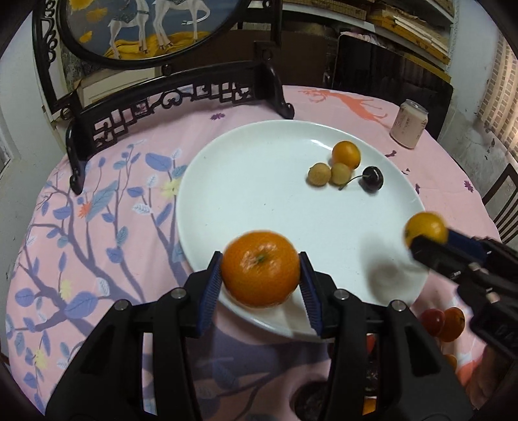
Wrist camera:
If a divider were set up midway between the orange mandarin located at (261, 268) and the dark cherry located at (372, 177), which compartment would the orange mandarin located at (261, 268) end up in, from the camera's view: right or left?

left

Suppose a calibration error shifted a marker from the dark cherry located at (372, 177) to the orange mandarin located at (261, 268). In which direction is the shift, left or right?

left

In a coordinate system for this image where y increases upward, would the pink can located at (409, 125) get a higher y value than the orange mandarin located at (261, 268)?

yes

